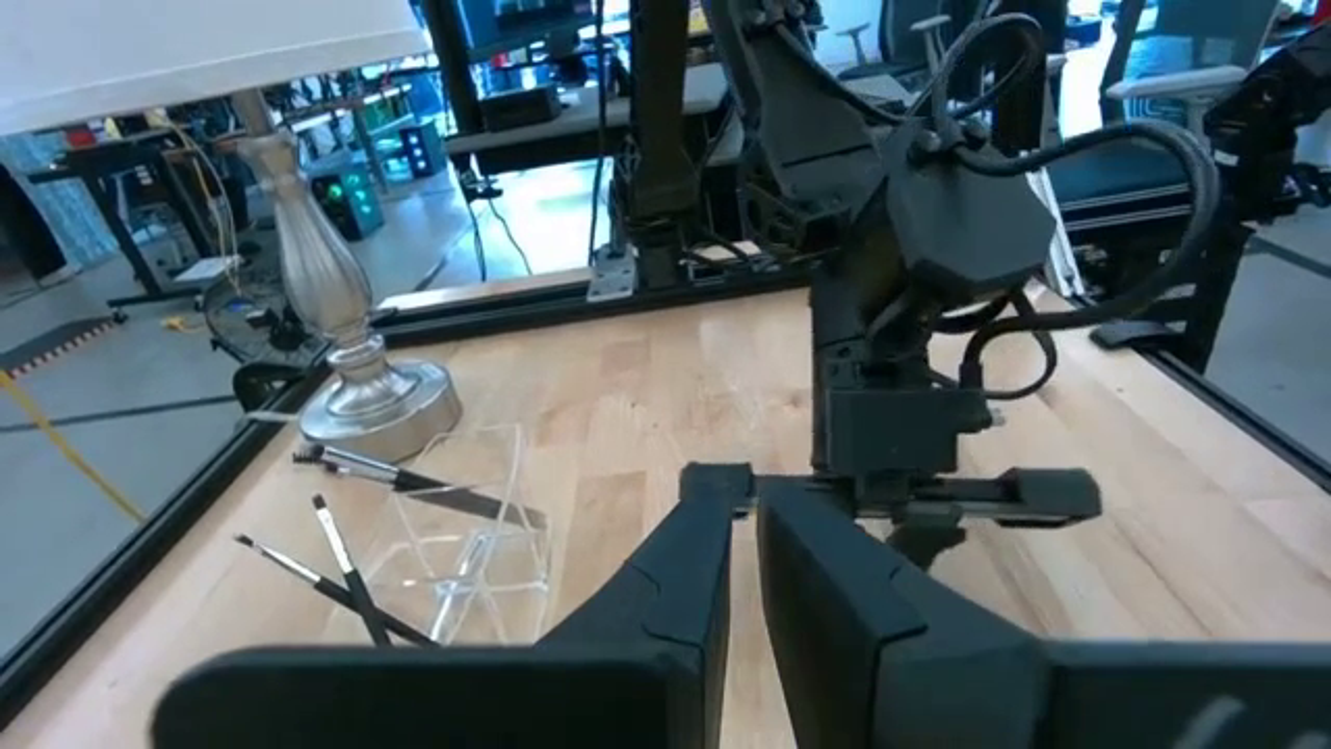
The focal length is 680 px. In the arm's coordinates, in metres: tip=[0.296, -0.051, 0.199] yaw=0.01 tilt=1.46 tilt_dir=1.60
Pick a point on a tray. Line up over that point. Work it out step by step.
Tray: pixel (468, 562)
Spot straight below the gripper: below the picture
Offset right in the picture ~ -0.167 m
Offset up in the picture ~ 0.235 m
Picture right, in the arm's axes = (cos(yaw), sin(yaw)) = (cos(0.01), sin(0.01)) = (1.000, 0.010)
Picture up, in the arm's axes = (-sin(yaw), cos(yaw)) = (-0.010, 1.000)
Move = offset right * picture right + offset up * picture up = -0.167 * (1.000, 0.010) + 0.235 * (-0.010, 1.000) = (-0.169, 0.233) m
Target = tip + move = (0.296, -0.051) + (-0.169, 0.233) = (0.127, 0.182) m
Distance to move = sqrt((-0.169)**2 + 0.233**2) = 0.288 m
Lined up already (within 0.02 m)? 0.288 >= 0.02, so no
